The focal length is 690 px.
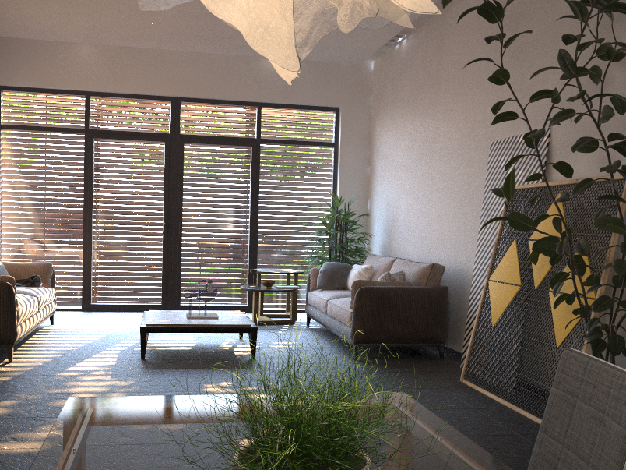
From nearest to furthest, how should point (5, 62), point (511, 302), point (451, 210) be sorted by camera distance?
1. point (511, 302)
2. point (451, 210)
3. point (5, 62)

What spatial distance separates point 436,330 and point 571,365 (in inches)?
187

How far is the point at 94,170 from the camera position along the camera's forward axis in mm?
9188

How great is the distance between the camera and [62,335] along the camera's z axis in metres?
7.15

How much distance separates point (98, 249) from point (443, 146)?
481 cm

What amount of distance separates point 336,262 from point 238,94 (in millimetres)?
2673

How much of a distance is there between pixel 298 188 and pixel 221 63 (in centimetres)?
199

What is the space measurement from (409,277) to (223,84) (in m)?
4.16

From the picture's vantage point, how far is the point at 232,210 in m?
9.58

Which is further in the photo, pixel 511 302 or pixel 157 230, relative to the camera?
pixel 157 230

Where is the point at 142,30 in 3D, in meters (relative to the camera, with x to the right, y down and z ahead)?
(-1.96, -2.36, 7.99)

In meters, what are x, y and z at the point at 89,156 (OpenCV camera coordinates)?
(-2.95, -1.04, 9.09)

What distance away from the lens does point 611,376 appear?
1.59m

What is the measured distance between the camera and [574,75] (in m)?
3.72

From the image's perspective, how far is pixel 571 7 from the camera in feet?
12.0

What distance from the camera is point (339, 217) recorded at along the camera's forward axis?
29.5ft

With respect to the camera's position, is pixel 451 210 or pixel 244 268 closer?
pixel 451 210

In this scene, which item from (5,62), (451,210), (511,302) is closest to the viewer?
(511,302)

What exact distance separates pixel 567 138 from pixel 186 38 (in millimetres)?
4969

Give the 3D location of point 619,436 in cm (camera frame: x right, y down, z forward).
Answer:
(65, 43, 147)

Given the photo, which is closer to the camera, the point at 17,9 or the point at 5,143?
the point at 17,9

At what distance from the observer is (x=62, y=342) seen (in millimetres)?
6738

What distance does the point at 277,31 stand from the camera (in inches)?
40.4
